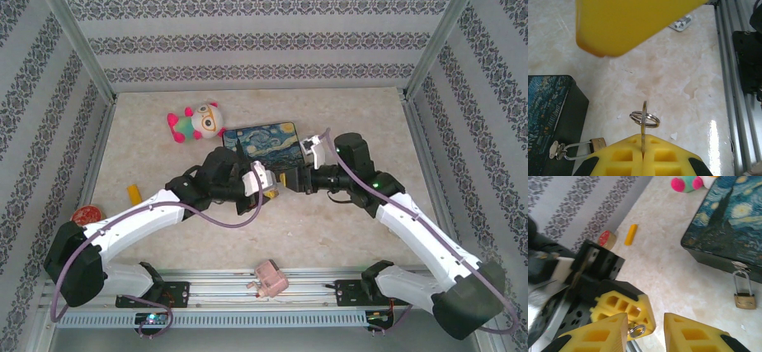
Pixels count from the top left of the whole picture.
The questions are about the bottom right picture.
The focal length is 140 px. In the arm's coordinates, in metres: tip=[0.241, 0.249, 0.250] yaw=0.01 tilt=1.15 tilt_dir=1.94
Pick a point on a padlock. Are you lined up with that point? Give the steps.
Padlock: at (744, 300)
Spot straight below the gripper: (730, 343)
Error right in the picture ≈ 0.046 m
Error up in the picture ≈ 0.062 m
Picture right, in the arm's axes = (cos(yaw), sin(yaw)) = (cos(0.01), sin(0.01)) = (1.000, 0.010)
Picture up, in the arm's axes = (-sin(yaw), cos(yaw)) = (-0.010, 1.000)
Move = error right × picture right + error up × picture up = 0.046 × (1.000, 0.010) + 0.062 × (-0.010, 1.000) = (0.045, 0.062) m
Goal = tip + move = (0.241, 0.249) + (0.045, 0.062) = (0.286, 0.311) m
Length of the move = √(0.045² + 0.062²) = 0.077 m
Lined up (within 0.02 m)? 0.077 ≥ 0.02, so no
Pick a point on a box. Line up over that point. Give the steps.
Box: at (732, 220)
Spot straight below the gripper: (730, 343)
Error right in the picture ≈ 0.077 m
Error up in the picture ≈ 0.179 m
Picture right, in the arm's axes = (cos(yaw), sin(yaw)) = (cos(0.01), sin(0.01)) = (1.000, 0.010)
Picture up, in the arm's axes = (-sin(yaw), cos(yaw)) = (-0.010, 1.000)
Move = error right × picture right + error up × picture up = 0.077 × (1.000, 0.010) + 0.179 × (-0.010, 1.000) = (0.075, 0.180) m
Goal = tip + move = (0.241, 0.249) + (0.075, 0.180) = (0.316, 0.429) m
Length of the move = √(0.075² + 0.180²) = 0.195 m
Lined up already (within 0.02 m)? 0.195 ≥ 0.02, so no
